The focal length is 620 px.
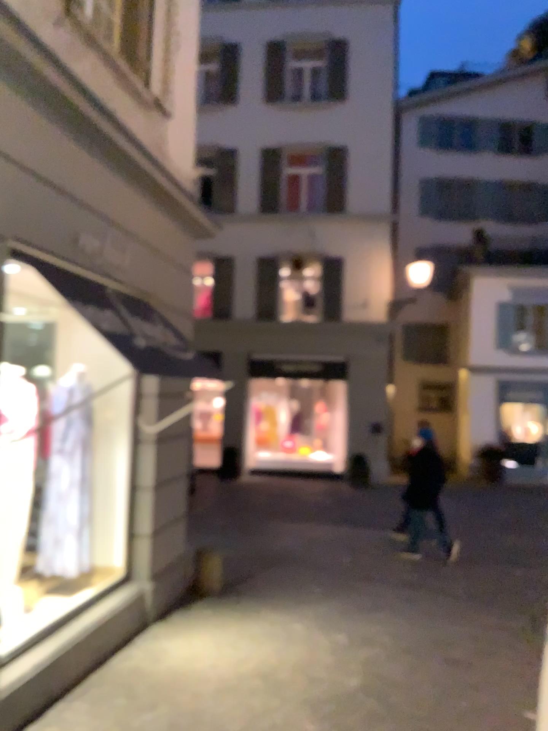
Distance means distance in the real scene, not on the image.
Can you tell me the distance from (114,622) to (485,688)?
2.71 metres

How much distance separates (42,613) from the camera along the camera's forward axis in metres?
4.24

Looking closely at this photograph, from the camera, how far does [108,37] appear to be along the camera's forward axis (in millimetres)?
4520

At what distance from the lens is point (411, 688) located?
13.9 ft

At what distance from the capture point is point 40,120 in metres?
3.51

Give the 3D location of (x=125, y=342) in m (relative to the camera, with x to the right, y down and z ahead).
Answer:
(-0.88, -0.09, 3.70)

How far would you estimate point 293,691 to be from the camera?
4.11m

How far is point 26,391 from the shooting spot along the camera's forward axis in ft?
14.2

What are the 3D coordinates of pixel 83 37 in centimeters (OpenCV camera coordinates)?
(-127, -214, 414)

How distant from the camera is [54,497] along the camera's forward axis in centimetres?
482

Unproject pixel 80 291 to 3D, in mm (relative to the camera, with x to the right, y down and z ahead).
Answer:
(-1174, -403, 3779)

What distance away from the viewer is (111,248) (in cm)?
446

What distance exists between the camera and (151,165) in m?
4.95

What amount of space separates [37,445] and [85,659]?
154 cm

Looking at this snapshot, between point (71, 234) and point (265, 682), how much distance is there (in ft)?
10.6
